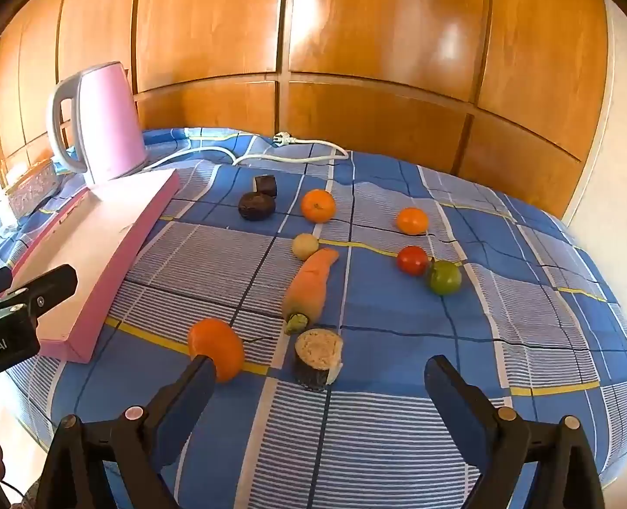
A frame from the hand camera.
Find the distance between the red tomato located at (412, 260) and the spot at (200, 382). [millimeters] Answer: 213 mm
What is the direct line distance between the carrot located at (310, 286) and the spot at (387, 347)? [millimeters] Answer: 71 mm
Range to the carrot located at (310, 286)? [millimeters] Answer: 191 mm
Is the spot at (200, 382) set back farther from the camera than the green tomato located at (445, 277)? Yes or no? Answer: No
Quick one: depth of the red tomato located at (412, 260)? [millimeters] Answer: 242 mm
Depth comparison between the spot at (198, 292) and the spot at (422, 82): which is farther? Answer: The spot at (422, 82)
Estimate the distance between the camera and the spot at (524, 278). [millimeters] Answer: 260 mm
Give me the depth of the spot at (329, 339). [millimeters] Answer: 156 mm
